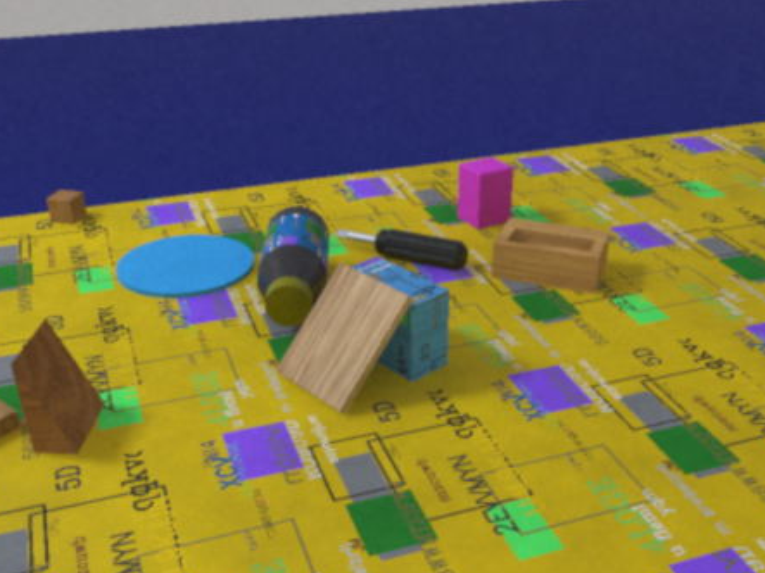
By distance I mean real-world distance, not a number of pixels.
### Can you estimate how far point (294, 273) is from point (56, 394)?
0.171 meters.

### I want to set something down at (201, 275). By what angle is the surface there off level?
0°.

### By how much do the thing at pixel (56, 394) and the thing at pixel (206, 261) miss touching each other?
0.132 meters.

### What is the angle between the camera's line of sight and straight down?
63°.

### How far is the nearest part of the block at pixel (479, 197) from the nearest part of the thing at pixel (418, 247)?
0.062 meters.

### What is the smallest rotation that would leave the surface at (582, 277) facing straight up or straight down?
90°.

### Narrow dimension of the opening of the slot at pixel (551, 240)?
0.024 meters.

